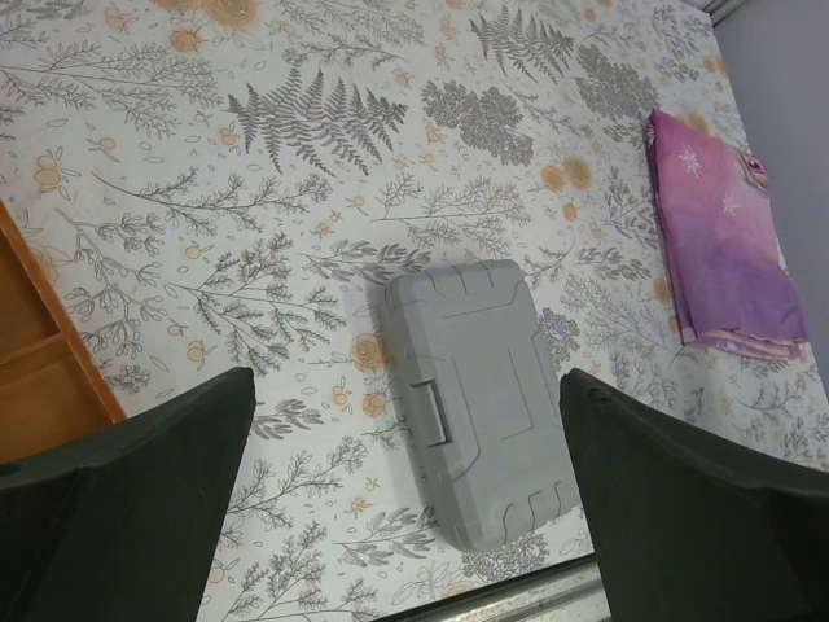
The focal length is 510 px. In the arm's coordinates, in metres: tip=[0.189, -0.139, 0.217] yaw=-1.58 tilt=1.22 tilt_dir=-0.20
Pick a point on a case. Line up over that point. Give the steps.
Case: pixel (476, 379)
Going straight down, the gripper lands at: (264, 431)
Error right in the image ≈ 0.134 m
Error up in the image ≈ 0.037 m
Image right, in the arm's axes = (cos(yaw), sin(yaw)) = (cos(-1.58), sin(-1.58)) = (-0.009, -1.000)
Image up, in the arm's axes = (-sin(yaw), cos(yaw)) = (1.000, -0.009)
Move = error right × image right + error up × image up = 0.134 × (-0.009, -1.000) + 0.037 × (1.000, -0.009) = (0.036, -0.134) m
Goal = tip + move = (0.189, -0.139) + (0.036, -0.134) = (0.225, -0.273) m
Length of the move = √(0.036² + (-0.134)²) = 0.139 m
Already lined up (within 0.02 m)? 0.139 ≥ 0.02, so no
